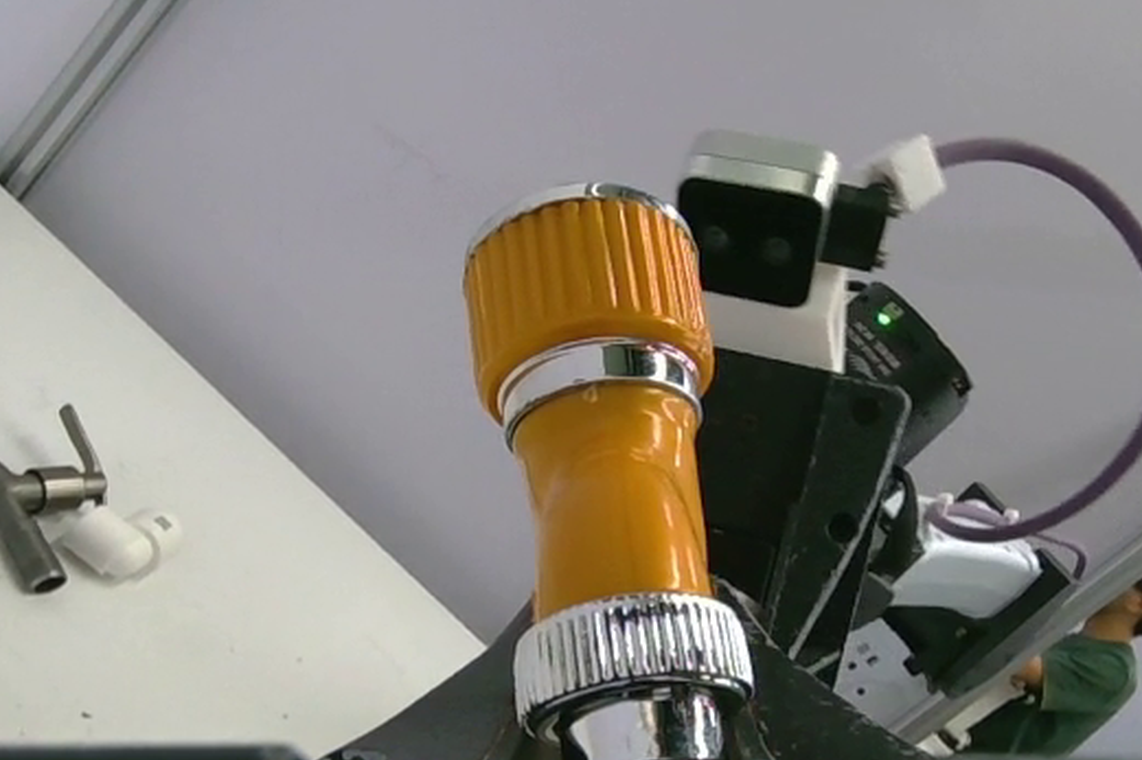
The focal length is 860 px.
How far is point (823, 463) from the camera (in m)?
0.228
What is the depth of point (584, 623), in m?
0.096
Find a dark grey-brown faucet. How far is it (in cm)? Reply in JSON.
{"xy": [14, 498], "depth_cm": 50.9}
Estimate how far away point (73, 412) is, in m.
0.572
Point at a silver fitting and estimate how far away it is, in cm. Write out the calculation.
Pixel: (568, 366)
Edge pixels: (500, 401), (696, 367)
Apparent size = √((696 - 500)² + (401 - 367)²) = 199 px
Physical size ≈ 2.9 cm
Distance = focal length · physical size / apparent size = 860 · 2.9 / 199 = 12.5 cm
